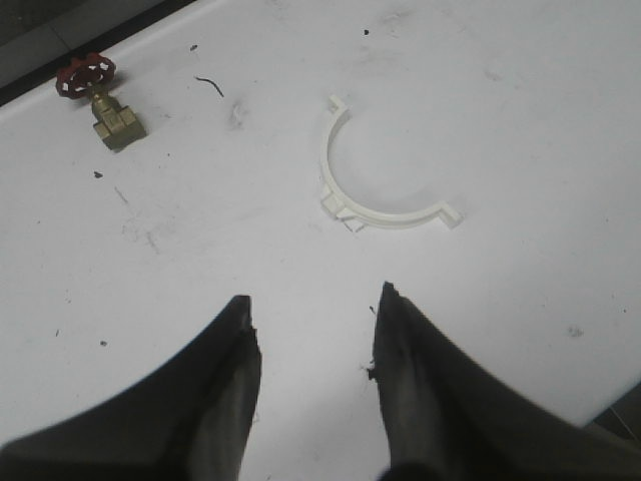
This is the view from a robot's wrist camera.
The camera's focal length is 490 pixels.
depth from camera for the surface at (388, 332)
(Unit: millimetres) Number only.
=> 115
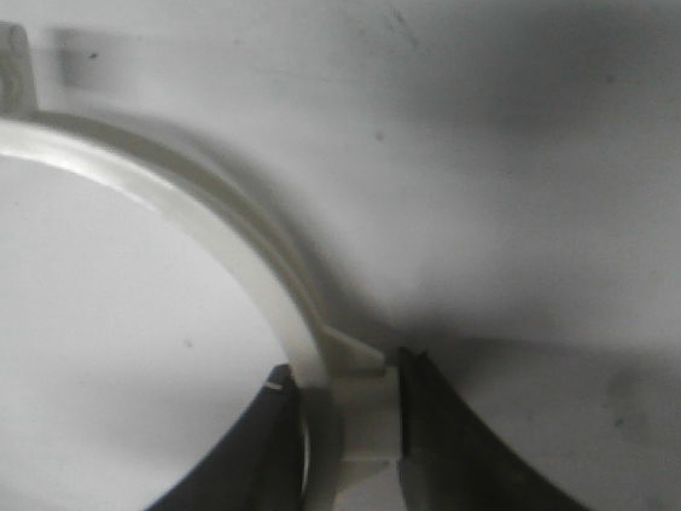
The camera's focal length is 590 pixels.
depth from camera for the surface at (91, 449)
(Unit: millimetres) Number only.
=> 144
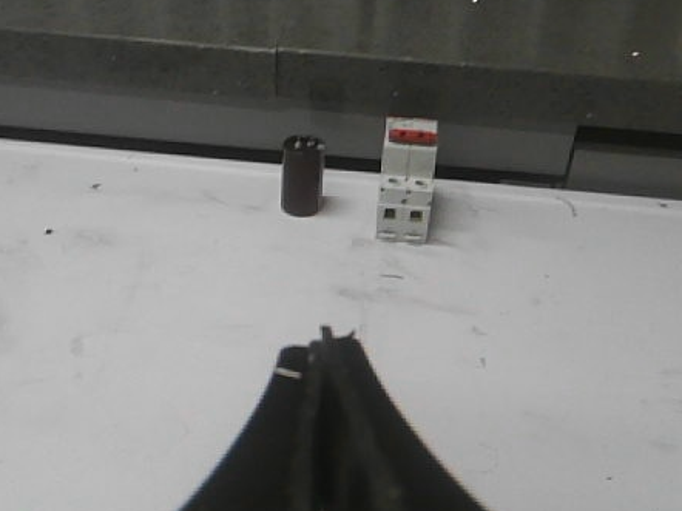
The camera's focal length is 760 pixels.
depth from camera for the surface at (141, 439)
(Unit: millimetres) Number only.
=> 367
